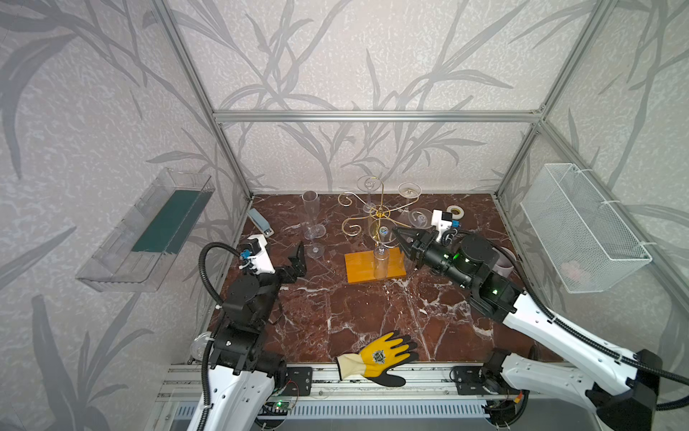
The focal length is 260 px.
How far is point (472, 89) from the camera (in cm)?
92.1
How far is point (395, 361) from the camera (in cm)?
76.5
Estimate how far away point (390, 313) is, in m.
0.887
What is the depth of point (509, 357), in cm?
64.8
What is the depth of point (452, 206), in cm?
118.8
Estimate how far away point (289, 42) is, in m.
0.804
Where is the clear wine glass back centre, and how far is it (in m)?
(369, 184), 0.788 m
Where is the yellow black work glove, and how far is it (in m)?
(394, 349), 0.790 m
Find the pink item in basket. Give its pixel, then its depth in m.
(568, 269), 0.753 m
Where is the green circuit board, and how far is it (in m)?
(284, 405), 0.714 m
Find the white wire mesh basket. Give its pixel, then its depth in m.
(591, 246), 0.637 m
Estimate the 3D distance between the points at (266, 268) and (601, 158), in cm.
95.9
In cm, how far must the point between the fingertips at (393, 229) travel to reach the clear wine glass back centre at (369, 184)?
20.0
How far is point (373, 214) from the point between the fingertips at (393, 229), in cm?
11.0
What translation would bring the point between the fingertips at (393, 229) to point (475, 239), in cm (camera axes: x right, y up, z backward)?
14.1, -1.2, 13.8
